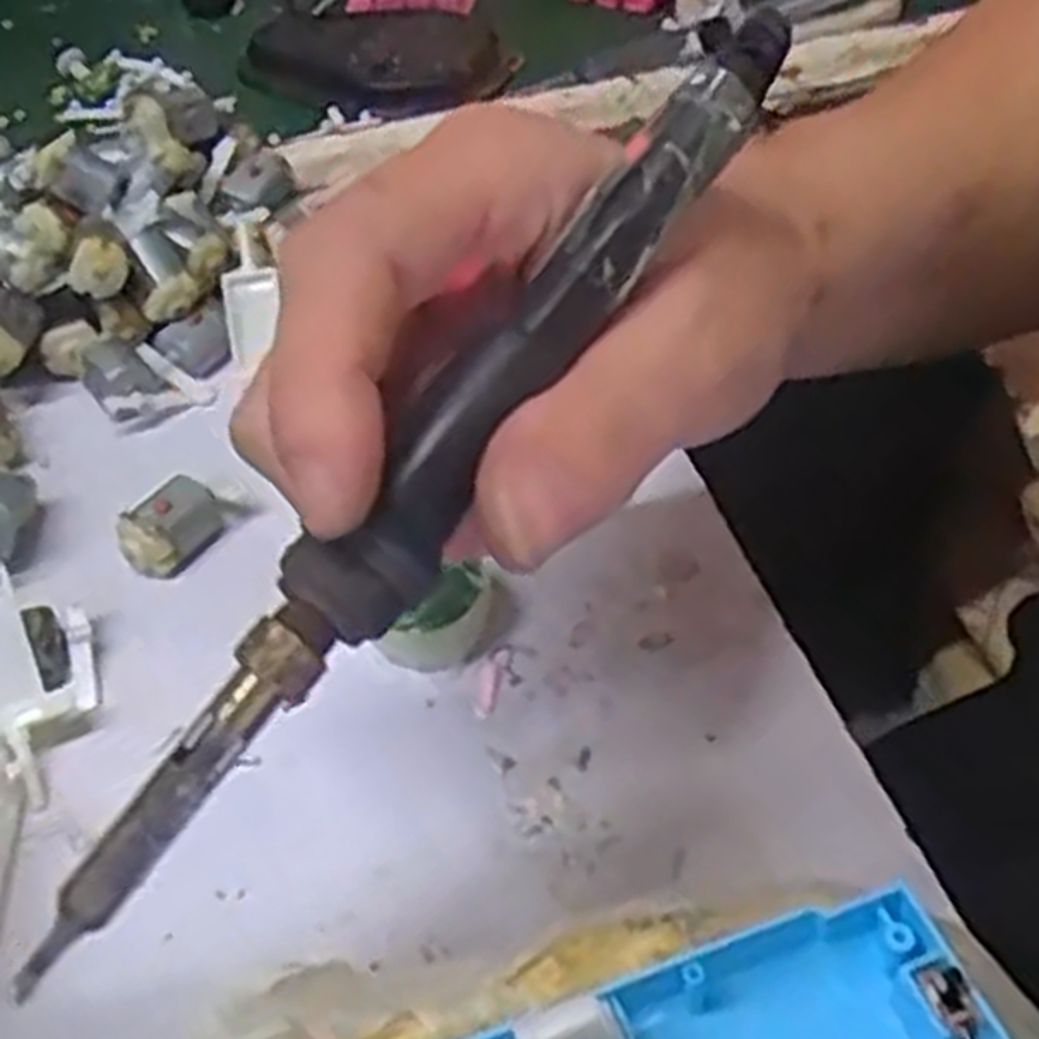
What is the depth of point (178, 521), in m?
0.355
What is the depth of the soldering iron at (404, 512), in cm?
20.0
